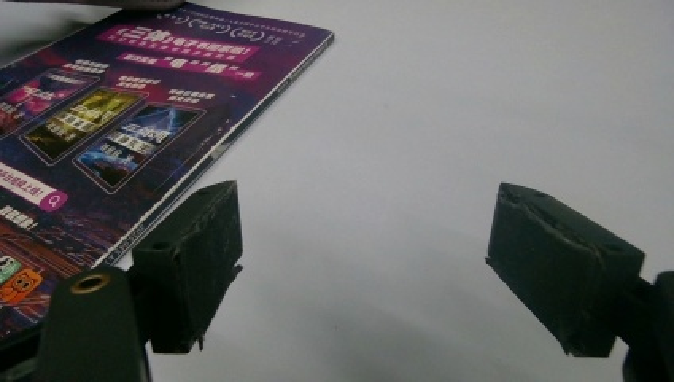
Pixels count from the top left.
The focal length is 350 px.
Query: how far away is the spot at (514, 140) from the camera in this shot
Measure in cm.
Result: roughly 18.4 cm
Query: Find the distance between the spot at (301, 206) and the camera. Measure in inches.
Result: roughly 6.3 in
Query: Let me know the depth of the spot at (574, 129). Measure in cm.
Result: roughly 18.8 cm
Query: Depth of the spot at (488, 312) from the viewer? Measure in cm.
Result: roughly 12.5 cm
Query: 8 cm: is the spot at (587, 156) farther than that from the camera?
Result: yes
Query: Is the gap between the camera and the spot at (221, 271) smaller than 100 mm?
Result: yes
